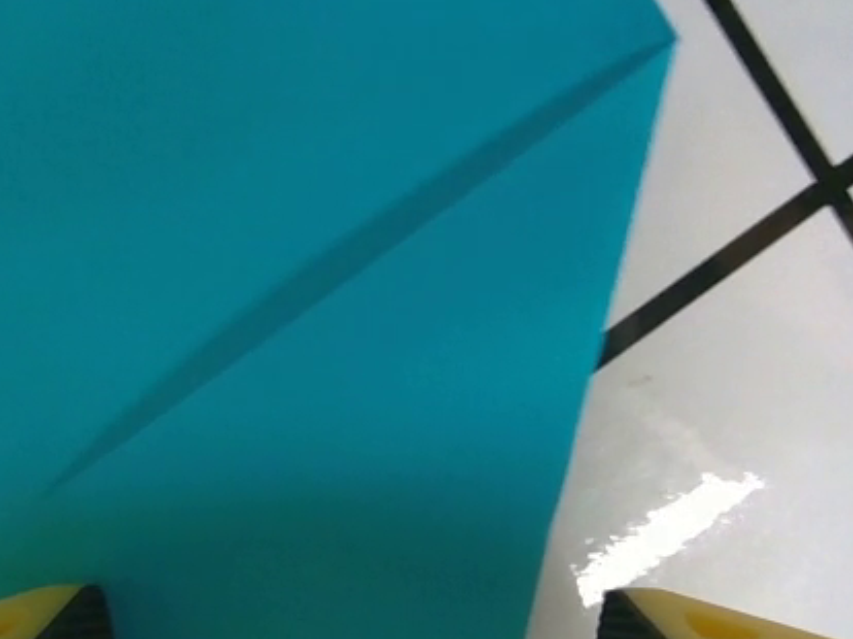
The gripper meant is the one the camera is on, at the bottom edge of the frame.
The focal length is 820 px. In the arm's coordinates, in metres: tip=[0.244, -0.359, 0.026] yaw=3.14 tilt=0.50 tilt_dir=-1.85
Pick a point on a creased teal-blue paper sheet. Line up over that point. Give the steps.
Creased teal-blue paper sheet: pixel (165, 184)
Where the gripper would land: (337, 586)
Error right in the image: about -0.022 m
Error up in the image: about 0.053 m
Image right, in the arm's axes = (cos(yaw), sin(yaw)) = (cos(3.14), sin(3.14)) = (-1.000, 0.002)
Image up, in the arm's axes = (-sin(yaw), cos(yaw)) = (-0.002, -1.000)
Move = error right * image right + error up * image up = -0.022 * (-1.000, 0.002) + 0.053 * (-0.002, -1.000) = (0.022, -0.053) m
Target = tip + move = (0.244, -0.359) + (0.022, -0.053) = (0.266, -0.412) m
Length of the move = sqrt(0.022^2 + (-0.053)^2) = 0.057 m
Lined up to begin with (within 0.02 m)? 0.057 >= 0.02, so no
